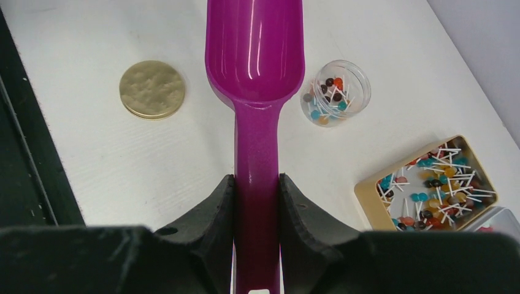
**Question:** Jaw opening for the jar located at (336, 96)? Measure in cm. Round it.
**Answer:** ~10 centimetres.

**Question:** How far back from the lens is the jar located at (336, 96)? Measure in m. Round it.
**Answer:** ~0.41 metres.

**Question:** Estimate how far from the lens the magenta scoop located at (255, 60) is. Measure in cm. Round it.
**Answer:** ~16 centimetres.

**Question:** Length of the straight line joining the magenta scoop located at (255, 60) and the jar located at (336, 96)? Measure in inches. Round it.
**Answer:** ~11 inches.

